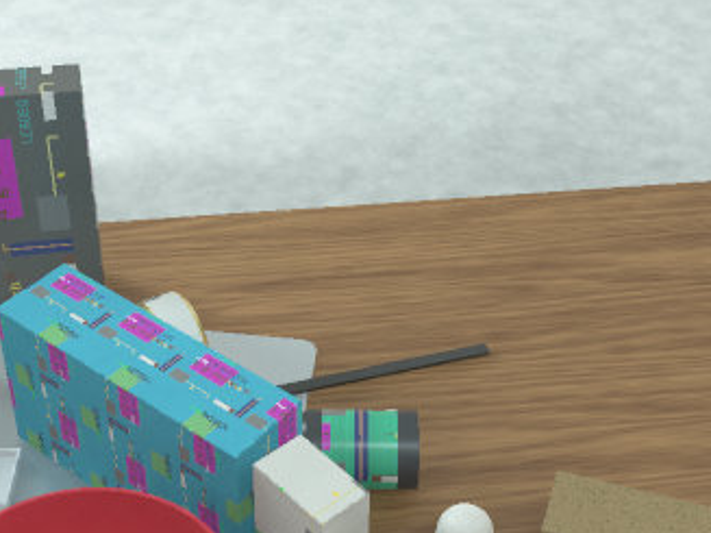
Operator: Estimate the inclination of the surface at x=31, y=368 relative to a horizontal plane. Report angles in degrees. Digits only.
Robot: 90
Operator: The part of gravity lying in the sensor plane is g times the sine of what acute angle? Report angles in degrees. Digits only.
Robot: 51
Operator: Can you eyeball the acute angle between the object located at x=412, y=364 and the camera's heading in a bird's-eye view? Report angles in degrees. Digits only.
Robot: 71
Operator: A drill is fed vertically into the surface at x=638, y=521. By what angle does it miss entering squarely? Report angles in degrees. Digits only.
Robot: 0
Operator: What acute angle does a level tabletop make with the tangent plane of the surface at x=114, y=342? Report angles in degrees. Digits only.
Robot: 0
